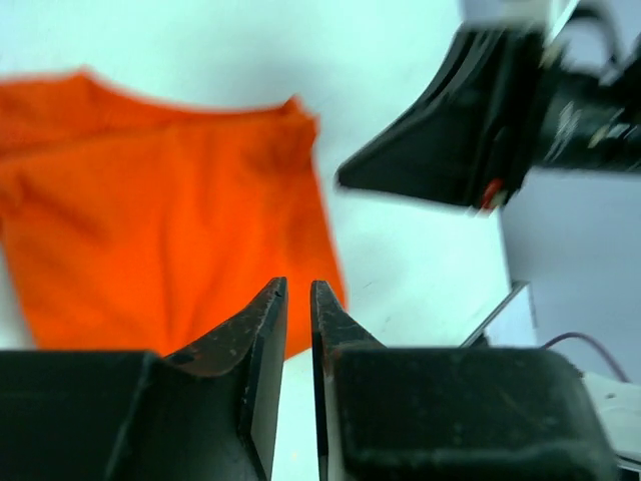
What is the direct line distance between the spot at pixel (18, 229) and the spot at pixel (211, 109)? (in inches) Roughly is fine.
6

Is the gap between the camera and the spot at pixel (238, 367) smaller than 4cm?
no

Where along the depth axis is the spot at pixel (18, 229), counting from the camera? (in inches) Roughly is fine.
8

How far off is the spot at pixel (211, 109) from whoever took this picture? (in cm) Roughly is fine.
30

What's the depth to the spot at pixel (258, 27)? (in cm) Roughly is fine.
33

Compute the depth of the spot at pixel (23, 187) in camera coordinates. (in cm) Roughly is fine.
20

